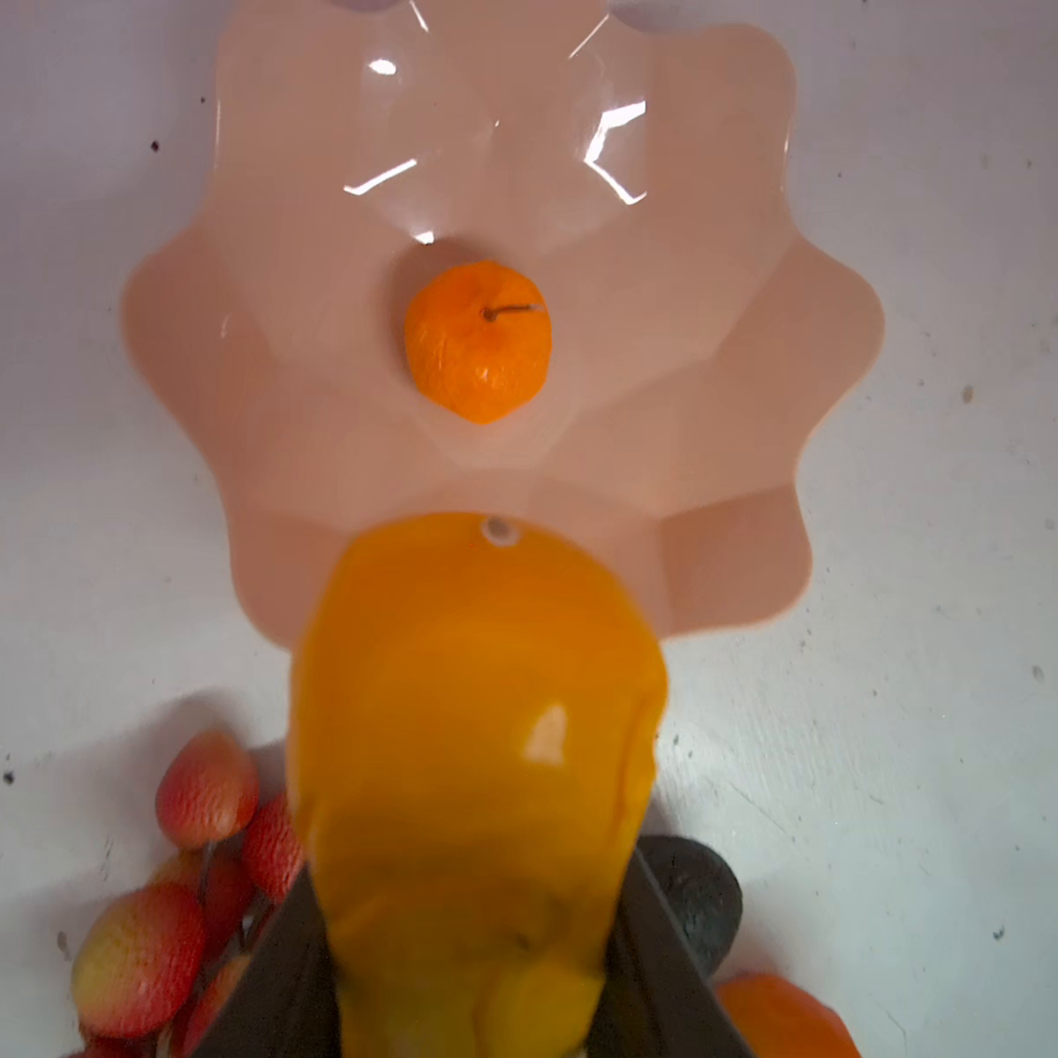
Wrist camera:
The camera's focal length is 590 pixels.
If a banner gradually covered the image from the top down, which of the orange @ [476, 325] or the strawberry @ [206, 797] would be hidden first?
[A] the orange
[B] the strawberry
A
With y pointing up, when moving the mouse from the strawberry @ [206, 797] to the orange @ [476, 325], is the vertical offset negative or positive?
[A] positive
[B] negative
A
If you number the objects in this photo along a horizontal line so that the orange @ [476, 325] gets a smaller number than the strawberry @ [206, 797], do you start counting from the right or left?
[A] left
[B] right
B
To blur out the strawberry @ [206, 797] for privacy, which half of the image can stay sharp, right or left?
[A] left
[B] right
B
